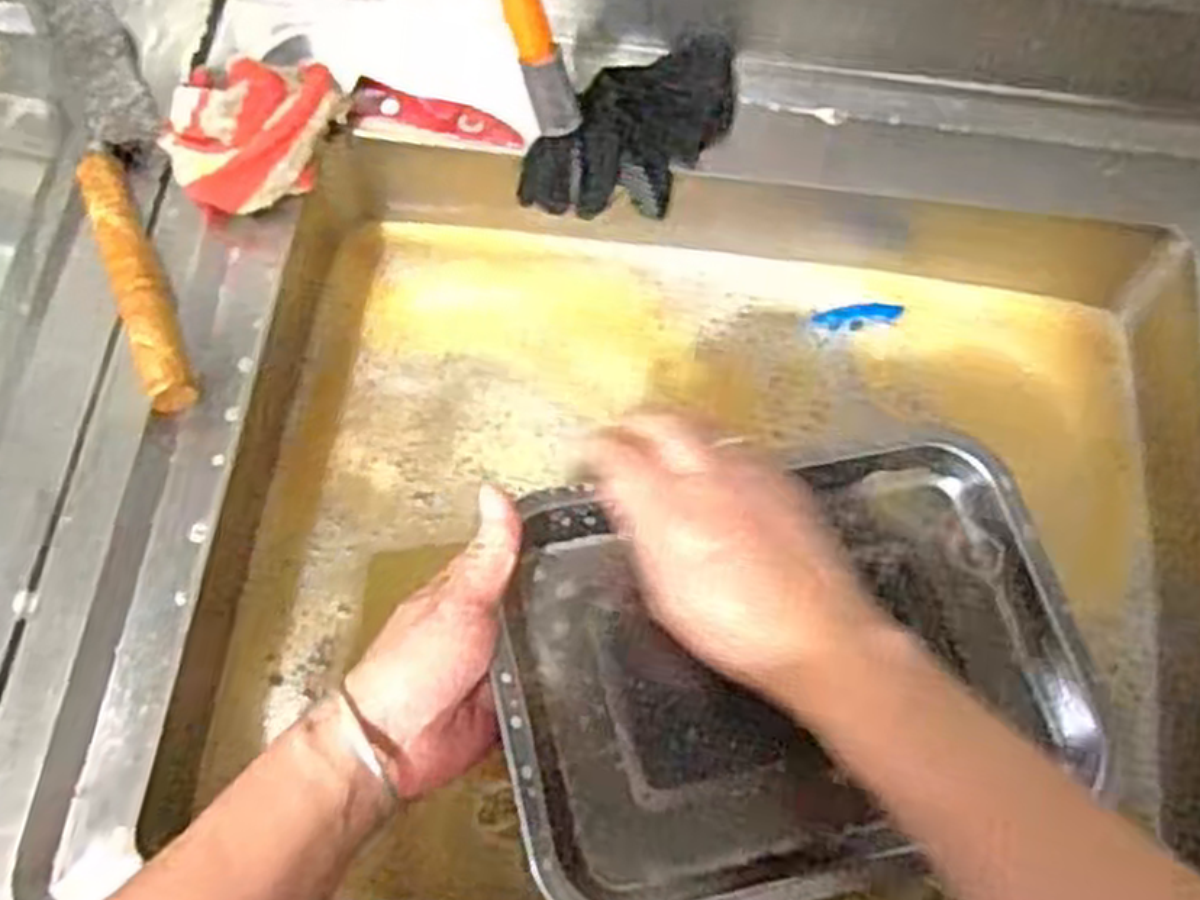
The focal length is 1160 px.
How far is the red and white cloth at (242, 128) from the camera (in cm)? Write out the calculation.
Edges: (170, 114), (344, 114)
Physical size ≈ 9.7 cm
Size in pixels = 344 − 170 = 174 px
Depth = focal length × physical size ÷ size in pixels = 1160 × 9.7 ÷ 174 = 64.7 cm
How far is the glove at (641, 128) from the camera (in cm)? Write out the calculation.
Edges: (703, 35), (559, 217)
Physical size ≈ 13.7 cm
Size in pixels = √((703 − 559)² + (217 − 35)²) = 232 px
Depth = focal length × physical size ÷ size in pixels = 1160 × 13.7 ÷ 232 = 68.5 cm
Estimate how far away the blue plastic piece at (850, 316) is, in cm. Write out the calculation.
Edges: (809, 326), (905, 310)
Physical size ≈ 6.1 cm
Size in pixels = √((905 − 809)² + (326 − 310)²) = 97 px
Depth = focal length × physical size ÷ size in pixels = 1160 × 6.1 ÷ 97 = 72.9 cm
